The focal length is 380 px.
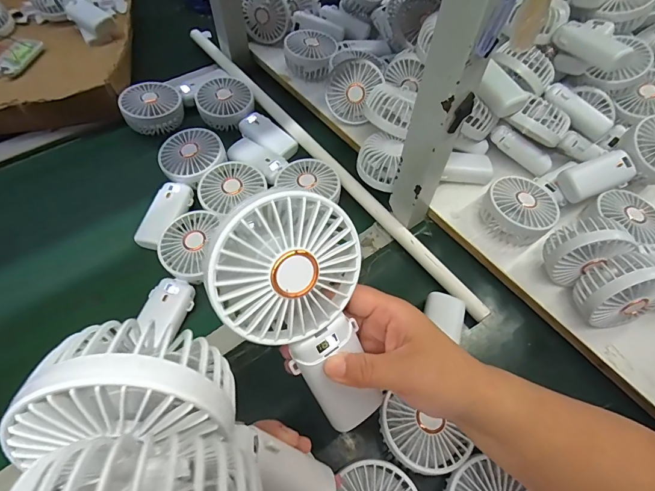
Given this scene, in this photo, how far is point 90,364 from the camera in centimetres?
14.8

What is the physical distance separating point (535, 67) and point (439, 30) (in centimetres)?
27.2

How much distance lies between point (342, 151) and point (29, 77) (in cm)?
53.9

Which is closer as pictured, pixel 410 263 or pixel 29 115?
pixel 410 263

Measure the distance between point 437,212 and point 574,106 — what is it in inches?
8.84

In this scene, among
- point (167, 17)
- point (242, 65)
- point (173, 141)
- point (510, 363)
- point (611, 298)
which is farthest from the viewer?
point (167, 17)

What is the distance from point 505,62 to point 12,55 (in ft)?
2.562

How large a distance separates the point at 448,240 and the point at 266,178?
0.858 ft

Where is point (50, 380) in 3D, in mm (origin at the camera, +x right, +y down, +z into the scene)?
(-103, 50, 144)

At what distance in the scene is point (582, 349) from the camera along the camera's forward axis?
0.417 metres

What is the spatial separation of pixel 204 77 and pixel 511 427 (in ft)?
2.118

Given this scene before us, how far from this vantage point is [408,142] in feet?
1.311

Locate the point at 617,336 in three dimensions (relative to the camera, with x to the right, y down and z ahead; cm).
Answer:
(32.4, 10.1, 41.0)

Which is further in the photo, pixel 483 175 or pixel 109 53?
pixel 109 53

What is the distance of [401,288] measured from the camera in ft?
1.527

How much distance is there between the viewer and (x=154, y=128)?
22.94 inches

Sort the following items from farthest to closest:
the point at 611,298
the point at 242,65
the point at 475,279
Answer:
1. the point at 242,65
2. the point at 475,279
3. the point at 611,298

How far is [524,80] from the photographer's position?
1.598 feet

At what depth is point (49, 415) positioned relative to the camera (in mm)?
152

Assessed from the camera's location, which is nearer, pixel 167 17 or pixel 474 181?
pixel 474 181

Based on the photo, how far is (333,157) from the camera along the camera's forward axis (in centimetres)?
54.4

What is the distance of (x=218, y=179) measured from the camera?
506 mm

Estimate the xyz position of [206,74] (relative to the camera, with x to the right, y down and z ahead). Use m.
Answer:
(-0.201, -0.287, 0.639)
